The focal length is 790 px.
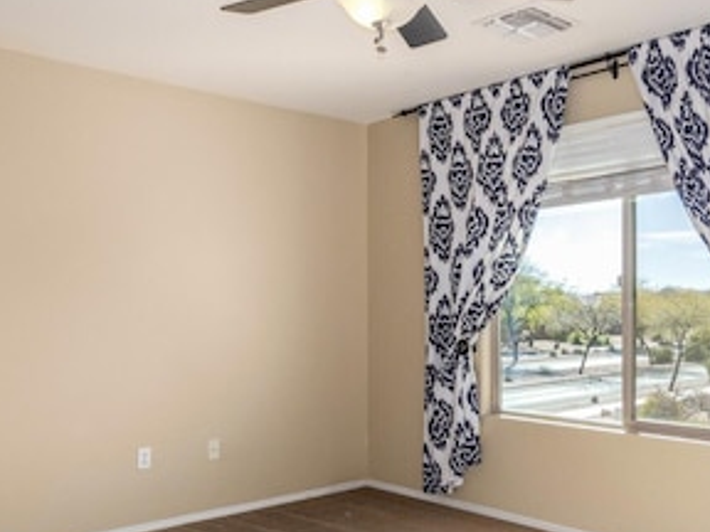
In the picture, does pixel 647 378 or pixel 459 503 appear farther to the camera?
pixel 459 503

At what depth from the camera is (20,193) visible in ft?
13.5

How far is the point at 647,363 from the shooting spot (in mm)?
3890

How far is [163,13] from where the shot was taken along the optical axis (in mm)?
3507

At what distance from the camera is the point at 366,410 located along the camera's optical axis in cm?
543

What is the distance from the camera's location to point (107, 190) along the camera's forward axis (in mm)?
4396

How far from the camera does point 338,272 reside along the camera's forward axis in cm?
536

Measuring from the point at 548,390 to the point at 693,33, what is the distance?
203 centimetres

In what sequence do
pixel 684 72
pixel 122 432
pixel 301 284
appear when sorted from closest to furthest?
1. pixel 684 72
2. pixel 122 432
3. pixel 301 284

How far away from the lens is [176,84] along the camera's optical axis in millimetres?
4631

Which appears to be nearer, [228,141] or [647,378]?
[647,378]

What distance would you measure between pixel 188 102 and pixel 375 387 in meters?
2.21

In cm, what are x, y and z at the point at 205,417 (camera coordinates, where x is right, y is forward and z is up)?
(-86, 470, -90)

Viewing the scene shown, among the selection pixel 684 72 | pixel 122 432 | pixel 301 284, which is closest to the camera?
pixel 684 72

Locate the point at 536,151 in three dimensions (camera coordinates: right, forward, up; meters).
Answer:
(0.99, 4.22, 0.62)

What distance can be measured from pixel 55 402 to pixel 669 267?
3.21 m

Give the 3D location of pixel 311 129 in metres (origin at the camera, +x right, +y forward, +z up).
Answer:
(-0.26, 5.25, 0.89)

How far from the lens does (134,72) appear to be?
14.6 feet

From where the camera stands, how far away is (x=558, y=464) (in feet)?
13.7

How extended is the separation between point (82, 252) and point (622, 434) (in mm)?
2979

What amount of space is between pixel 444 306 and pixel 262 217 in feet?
4.18

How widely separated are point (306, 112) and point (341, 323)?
1420 millimetres
